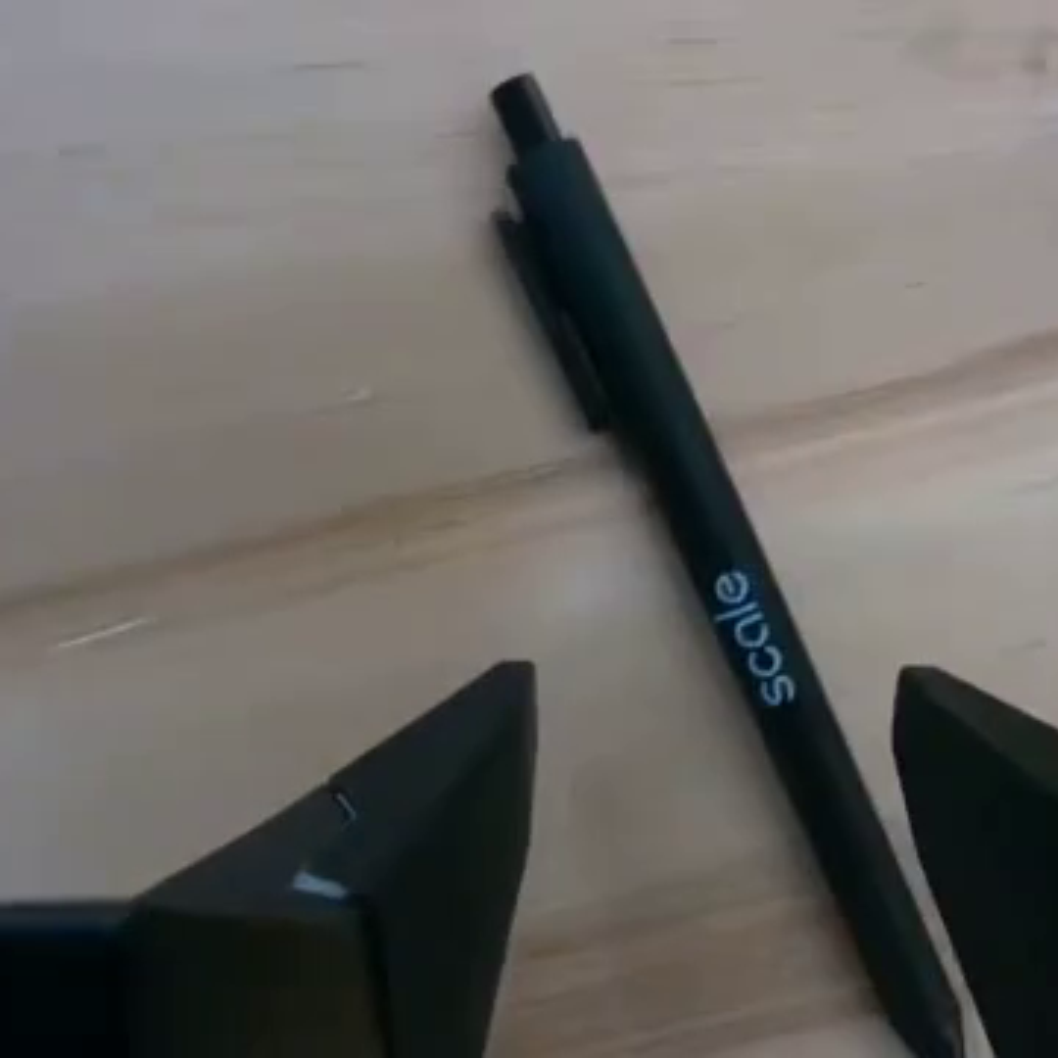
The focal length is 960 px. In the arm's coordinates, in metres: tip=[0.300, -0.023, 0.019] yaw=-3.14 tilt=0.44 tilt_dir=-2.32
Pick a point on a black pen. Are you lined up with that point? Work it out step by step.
Black pen: pixel (568, 251)
Where the gripper would land: (669, 680)
Gap right in the image ≈ -0.014 m
Gap up in the image ≈ 0.054 m
Image right, in the arm's axes = (cos(yaw), sin(yaw)) = (cos(-3.14), sin(-3.14)) = (-1.000, -0.002)
Image up, in the arm's axes = (-sin(yaw), cos(yaw)) = (0.002, -1.000)
Move = gap right × image right + gap up × image up = -0.014 × (-1.000, -0.002) + 0.054 × (0.002, -1.000) = (0.014, -0.054) m
Target = tip + move = (0.300, -0.023) + (0.014, -0.054) = (0.314, -0.077) m
Distance to move = √(0.014² + (-0.054)²) = 0.056 m
Lined up (within 0.02 m)? 0.056 ≥ 0.02, so no
